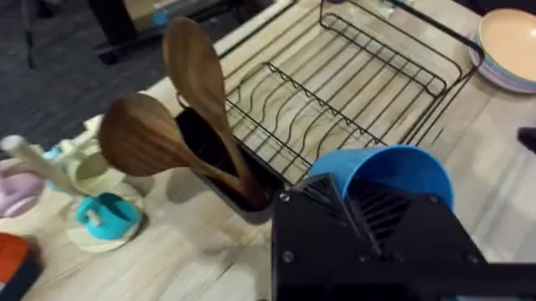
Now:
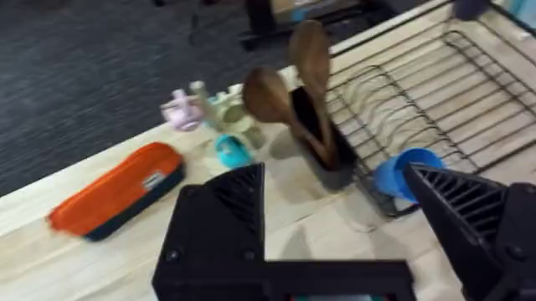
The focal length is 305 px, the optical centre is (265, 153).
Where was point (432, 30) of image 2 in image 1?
[310, 16]
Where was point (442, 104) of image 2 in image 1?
[341, 91]
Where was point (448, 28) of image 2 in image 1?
[323, 11]
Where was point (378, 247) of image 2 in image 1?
hidden
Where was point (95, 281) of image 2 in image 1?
out of view
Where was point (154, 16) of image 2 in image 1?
out of view
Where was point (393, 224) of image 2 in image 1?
hidden
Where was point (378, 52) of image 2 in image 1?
[265, 46]
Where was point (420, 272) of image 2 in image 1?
hidden
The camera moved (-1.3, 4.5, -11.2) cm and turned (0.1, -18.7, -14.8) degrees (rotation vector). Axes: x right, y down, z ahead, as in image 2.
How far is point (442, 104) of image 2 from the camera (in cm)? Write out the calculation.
Same point in image 1: (341, 91)
Lens distortion: small
Corrected for the turn = (341, 91) rotated by (-0.1, 18.7, 14.8) degrees = (476, 121)
Parallax in x = 476 - 442 = 34 px
Pixels from centre = 476 - 265 = 211 px
Depth = (focal length * move right - pixels from centre * move ahead) / parallax = (305 * (-1.3) - 211 * (-11.2)) / 34 = (-396.5 - (-2363.2)) / 34 = 1966.7 / 34 = 57.8 cm
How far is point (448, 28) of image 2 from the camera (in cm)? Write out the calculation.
Same point in image 1: (323, 11)
Lens distortion: small
Corrected for the turn = (323, 11) rotated by (-0.1, 18.7, 14.8) degrees = (478, 27)
Parallax in x = 478 - 448 = 30 px
Pixels from centre = 478 - 265 = 213 px
Depth = (focal length * move right - pixels from centre * move ahead) / parallax = (305 * (-1.3) - 213 * (-11.2)) / 30 = (-396.5 - (-2385.6)) / 30 = 1989.1 / 30 = 66.3 cm
